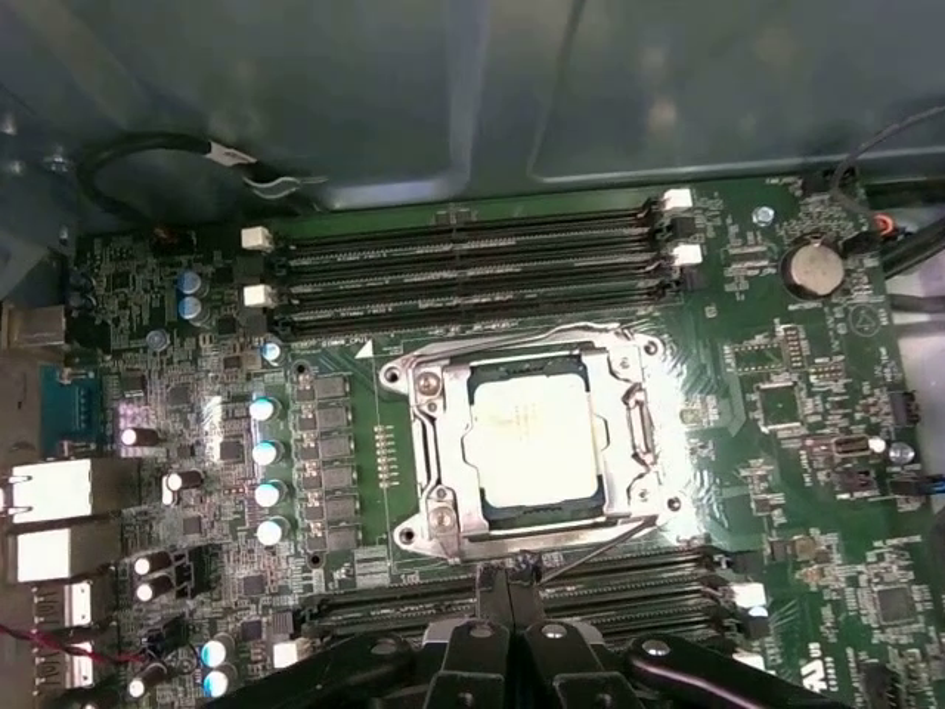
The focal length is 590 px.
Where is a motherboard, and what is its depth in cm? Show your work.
Location: (352, 406)
Opposite edges: (43, 443), (916, 441)
Span in pixels = √((916 - 43)² + (443 - 441)²) = 873 px
Actual span ≈ 30.8 cm
Depth = focal length × actual span / span in pixels = 590 × 30.8 / 873 = 20.8 cm
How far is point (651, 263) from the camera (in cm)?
21.5
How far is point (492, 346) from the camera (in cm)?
21.0
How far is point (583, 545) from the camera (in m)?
0.203
